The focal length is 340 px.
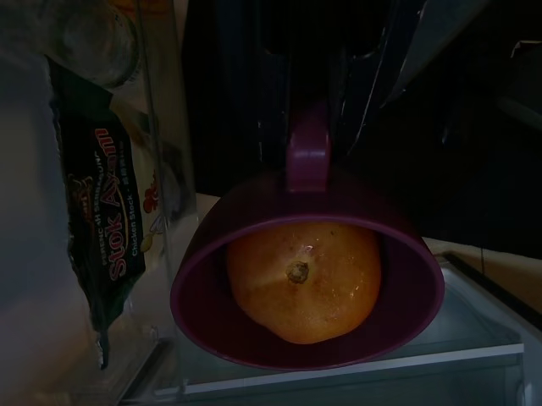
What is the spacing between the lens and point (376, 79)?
0.217 ft

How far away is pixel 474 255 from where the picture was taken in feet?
2.40

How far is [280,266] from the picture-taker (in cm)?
11.1

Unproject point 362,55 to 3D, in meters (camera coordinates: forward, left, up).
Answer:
(0.064, -0.017, 0.027)

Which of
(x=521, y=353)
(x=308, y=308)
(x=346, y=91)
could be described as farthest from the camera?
(x=521, y=353)

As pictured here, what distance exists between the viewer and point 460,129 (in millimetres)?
695

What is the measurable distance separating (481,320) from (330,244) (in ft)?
2.10

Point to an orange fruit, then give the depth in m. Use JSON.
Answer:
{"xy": [301, 280], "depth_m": 0.113}

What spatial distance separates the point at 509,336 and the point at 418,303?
1.670 ft

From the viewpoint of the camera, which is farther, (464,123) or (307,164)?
(464,123)

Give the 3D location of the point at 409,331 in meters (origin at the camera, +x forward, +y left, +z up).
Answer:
(0.121, -0.049, -0.047)

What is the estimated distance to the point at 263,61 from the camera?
0.06 metres

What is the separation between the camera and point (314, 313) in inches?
4.59

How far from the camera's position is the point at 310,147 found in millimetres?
77

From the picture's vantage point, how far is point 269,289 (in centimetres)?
11.6

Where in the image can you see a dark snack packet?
[106, 220]

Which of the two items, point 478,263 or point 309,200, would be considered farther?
point 478,263

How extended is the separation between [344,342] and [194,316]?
2.22 inches

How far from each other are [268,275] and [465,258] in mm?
742
